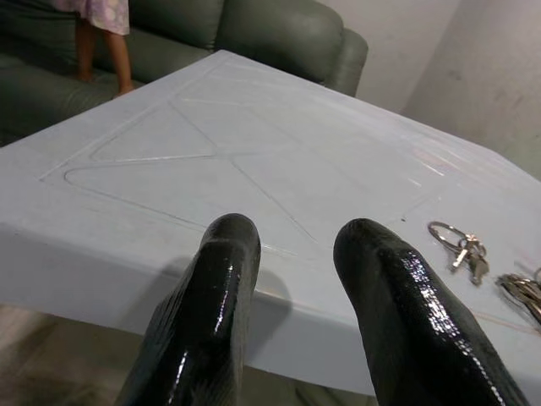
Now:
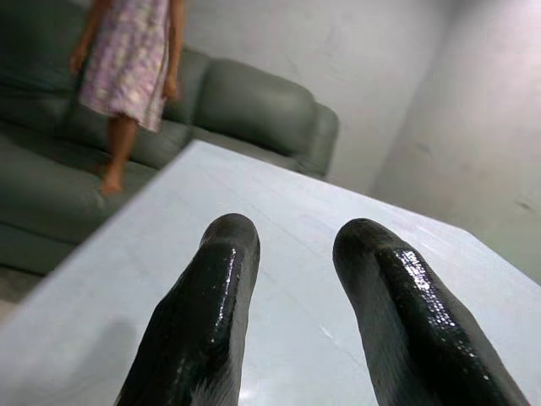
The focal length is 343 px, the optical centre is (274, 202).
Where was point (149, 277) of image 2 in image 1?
[190, 118]
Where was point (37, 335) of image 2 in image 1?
[103, 129]
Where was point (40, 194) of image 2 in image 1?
[73, 110]
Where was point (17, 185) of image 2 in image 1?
[51, 101]
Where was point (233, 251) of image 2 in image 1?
on the gripper
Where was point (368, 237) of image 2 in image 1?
on the gripper
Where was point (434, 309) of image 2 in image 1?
on the gripper
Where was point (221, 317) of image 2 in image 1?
on the gripper
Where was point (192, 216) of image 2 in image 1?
[224, 93]
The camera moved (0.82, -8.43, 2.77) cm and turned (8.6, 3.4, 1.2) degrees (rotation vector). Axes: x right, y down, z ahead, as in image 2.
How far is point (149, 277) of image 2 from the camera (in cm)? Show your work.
In image 1: (190, 118)
Lens distortion: small
With the camera's turn undone = (190, 118) rotated by (-8.6, -3.4, -1.2) degrees = (169, 172)
Disparity in y = 172 − 277 = -105 px
Pixels from centre = 172 − 202 = -30 px
Depth = (focal length × move down − pixels from centre × move ahead) ÷ disparity = (343 × (-8.43) − (-30) × 2.77) ÷ (-105) = (-2891.49 − (-83.1)) ÷ (-105) = -2808.39 ÷ (-105) = 26.7 cm
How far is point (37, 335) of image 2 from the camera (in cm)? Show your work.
In image 1: (103, 129)
Lens distortion: small
With the camera's turn undone = (103, 129) rotated by (-8.6, -3.4, -1.2) degrees = (80, 184)
Disparity in y = 184 − 335 = -151 px
Pixels from centre = 184 − 202 = -18 px
Depth = (focal length × move down − pixels from centre × move ahead) ÷ disparity = (343 × (-8.43) − (-18) × 2.77) ÷ (-151) = (-2891.49 − (-49.86)) ÷ (-151) = -2841.63 ÷ (-151) = 18.8 cm
